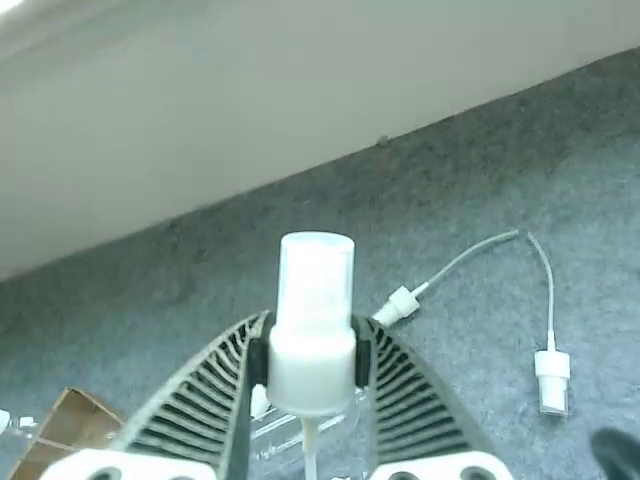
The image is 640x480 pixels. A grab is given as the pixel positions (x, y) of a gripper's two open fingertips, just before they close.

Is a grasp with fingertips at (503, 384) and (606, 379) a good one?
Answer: Yes

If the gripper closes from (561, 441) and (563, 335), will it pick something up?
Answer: No

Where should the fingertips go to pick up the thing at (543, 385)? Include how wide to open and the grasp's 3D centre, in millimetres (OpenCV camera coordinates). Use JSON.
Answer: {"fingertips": [[520, 383], [587, 384]], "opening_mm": 43, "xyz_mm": [156, 101, 319]}

